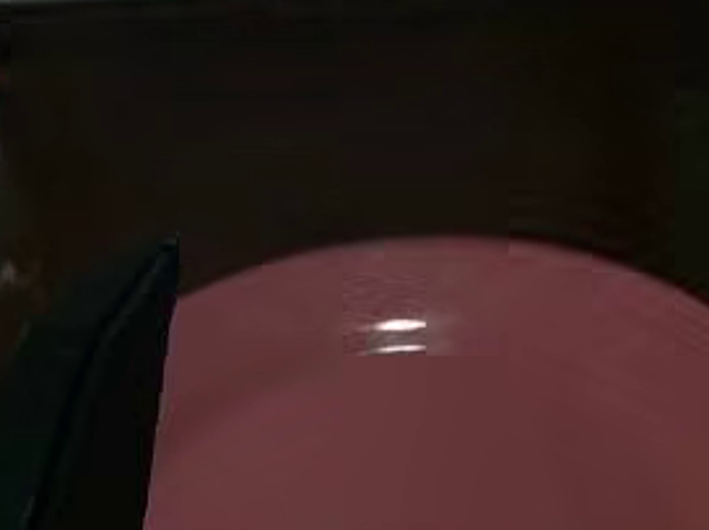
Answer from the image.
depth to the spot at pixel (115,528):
8.5 centimeters
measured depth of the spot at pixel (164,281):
9.9 centimeters
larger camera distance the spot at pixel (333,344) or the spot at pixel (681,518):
the spot at pixel (333,344)
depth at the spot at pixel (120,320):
8.7 centimeters
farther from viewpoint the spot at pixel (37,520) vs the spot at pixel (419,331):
the spot at pixel (419,331)
